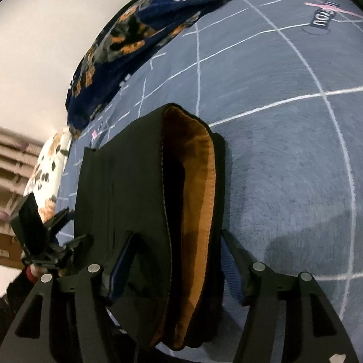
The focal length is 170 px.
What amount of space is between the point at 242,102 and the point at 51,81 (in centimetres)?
85.6

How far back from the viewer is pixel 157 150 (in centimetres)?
10.2

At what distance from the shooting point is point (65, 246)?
8.44 inches

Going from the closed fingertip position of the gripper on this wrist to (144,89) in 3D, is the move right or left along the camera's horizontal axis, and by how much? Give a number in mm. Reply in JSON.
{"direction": "left", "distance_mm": 64}

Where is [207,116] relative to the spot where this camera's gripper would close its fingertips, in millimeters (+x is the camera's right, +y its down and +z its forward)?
(30, -108, 35)

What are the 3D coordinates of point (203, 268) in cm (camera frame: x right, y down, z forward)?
(1.4, 5.4, 9.8)

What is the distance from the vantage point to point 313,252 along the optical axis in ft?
0.238

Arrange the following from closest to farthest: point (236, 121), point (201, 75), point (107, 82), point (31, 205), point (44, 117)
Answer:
point (236, 121) → point (201, 75) → point (31, 205) → point (107, 82) → point (44, 117)

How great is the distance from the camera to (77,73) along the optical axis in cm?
49.6

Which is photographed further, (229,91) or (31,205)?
(31,205)

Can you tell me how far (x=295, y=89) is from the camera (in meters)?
0.104

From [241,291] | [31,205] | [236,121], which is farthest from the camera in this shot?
[31,205]

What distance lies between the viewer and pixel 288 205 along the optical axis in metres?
0.093

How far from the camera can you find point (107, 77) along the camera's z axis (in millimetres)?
379

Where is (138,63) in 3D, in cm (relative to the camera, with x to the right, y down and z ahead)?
(-10.4, -30.4, 35.5)

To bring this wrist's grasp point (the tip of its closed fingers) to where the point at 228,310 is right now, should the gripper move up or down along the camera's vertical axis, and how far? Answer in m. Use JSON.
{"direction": "down", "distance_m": 0.049}

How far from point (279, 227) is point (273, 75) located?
132 mm

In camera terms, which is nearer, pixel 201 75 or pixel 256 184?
pixel 256 184

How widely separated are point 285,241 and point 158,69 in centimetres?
33.4

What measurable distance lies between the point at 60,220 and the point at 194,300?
0.308 meters

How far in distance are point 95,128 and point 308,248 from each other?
555 mm

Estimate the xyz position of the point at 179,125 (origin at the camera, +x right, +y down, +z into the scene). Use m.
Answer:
(-0.001, -0.038, 0.114)

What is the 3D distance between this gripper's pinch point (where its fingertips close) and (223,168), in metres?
0.064

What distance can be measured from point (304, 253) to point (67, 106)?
927 mm

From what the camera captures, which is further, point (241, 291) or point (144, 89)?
point (144, 89)

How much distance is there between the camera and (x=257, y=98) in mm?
128

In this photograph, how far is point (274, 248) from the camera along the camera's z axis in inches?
3.59
